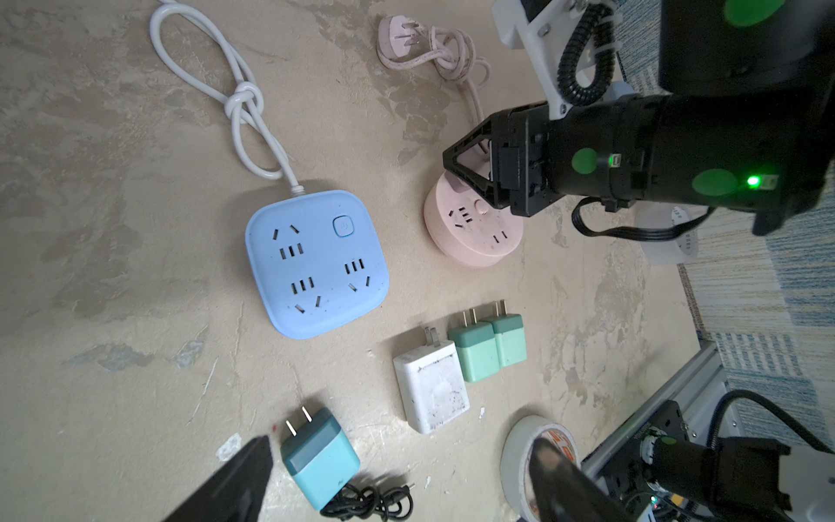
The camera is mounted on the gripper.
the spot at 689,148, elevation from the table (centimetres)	20.0
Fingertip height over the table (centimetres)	16.3
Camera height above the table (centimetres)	25.5
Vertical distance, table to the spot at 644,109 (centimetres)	18.6
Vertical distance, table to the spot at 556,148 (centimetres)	14.1
